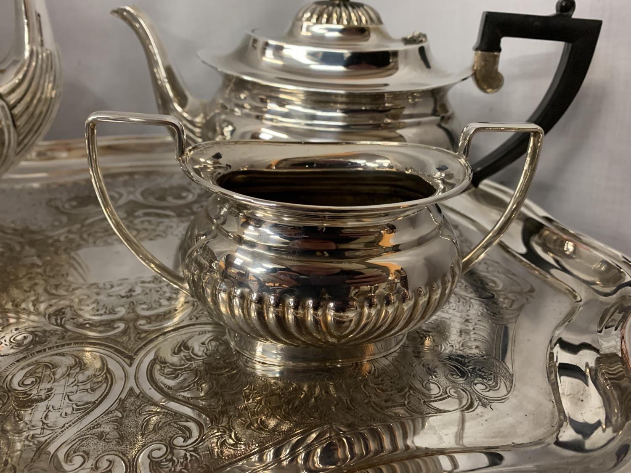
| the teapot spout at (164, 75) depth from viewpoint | 45.1 cm. |
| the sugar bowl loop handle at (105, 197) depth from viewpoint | 32.7 cm. |
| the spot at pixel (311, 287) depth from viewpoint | 29.5 cm. |
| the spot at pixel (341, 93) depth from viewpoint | 39.8 cm. |
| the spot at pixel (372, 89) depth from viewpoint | 40.0 cm. |
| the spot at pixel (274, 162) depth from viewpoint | 34.3 cm. |
